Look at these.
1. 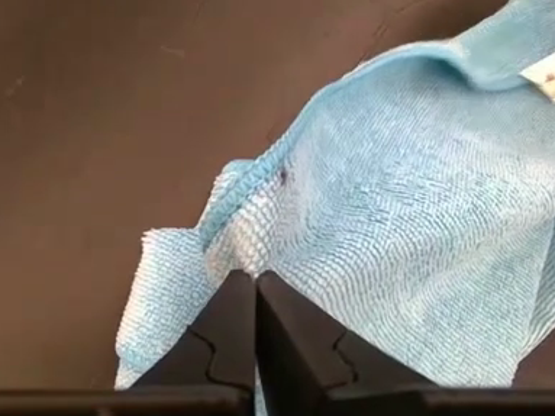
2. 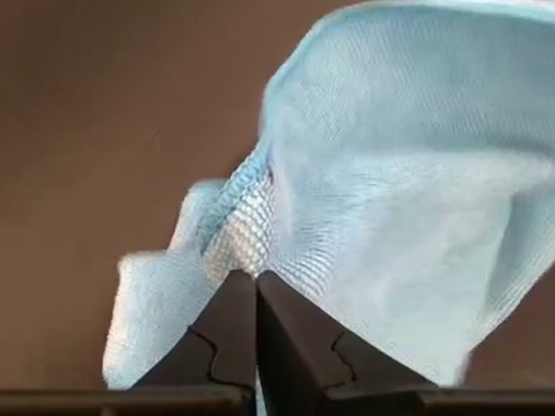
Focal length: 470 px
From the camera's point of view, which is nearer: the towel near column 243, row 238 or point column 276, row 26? the towel near column 243, row 238
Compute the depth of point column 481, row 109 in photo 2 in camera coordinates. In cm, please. 18.5 cm
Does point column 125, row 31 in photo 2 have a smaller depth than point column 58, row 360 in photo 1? no
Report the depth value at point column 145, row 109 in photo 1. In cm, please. 20.8 cm
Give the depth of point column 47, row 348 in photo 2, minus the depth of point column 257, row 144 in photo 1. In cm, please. -3.4 cm
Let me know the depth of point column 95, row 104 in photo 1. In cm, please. 20.2 cm
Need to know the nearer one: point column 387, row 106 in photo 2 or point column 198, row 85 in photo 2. point column 387, row 106 in photo 2
